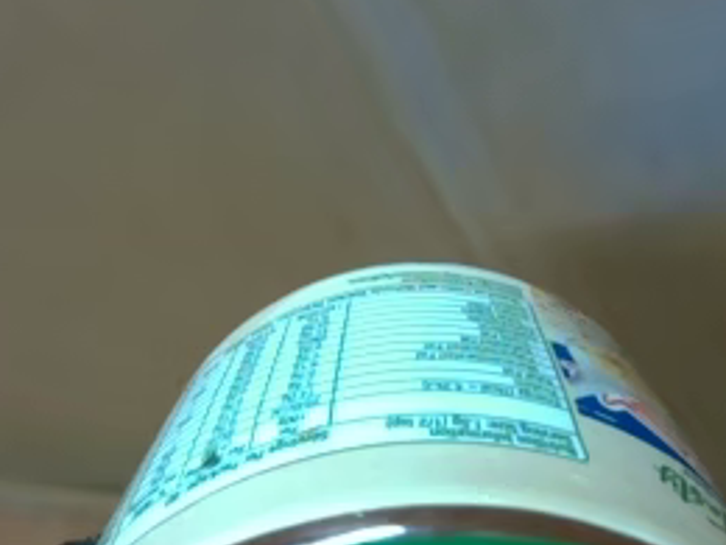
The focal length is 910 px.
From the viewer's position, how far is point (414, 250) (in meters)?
0.213

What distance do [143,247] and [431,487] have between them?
193 mm

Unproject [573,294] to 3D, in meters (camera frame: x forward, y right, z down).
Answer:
(0.209, 0.050, 0.005)

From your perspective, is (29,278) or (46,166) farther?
(29,278)

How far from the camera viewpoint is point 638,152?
0.564 feet

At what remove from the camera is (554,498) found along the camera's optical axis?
0.062 meters

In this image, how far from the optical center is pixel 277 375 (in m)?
0.083

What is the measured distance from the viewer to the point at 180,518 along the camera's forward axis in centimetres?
7.0

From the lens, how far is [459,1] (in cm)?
15.8

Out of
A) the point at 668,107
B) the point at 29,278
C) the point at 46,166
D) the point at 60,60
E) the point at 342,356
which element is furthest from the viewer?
the point at 29,278

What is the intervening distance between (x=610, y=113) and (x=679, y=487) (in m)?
0.110

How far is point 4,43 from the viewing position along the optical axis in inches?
7.84

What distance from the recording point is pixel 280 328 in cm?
9.6

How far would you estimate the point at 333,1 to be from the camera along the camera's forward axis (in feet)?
0.543

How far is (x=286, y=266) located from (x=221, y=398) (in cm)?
14.9

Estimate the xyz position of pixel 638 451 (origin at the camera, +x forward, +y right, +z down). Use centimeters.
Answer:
(7.1, 2.2, 1.4)

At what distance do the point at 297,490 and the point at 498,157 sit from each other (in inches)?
5.06

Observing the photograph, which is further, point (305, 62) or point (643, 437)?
point (305, 62)

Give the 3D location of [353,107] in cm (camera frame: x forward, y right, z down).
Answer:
(18.4, -0.2, -3.3)

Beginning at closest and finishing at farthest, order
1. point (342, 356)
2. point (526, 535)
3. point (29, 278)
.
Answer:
point (526, 535) → point (342, 356) → point (29, 278)

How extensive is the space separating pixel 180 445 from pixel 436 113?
0.112 metres

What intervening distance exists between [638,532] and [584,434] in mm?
10

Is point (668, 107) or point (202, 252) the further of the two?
point (202, 252)
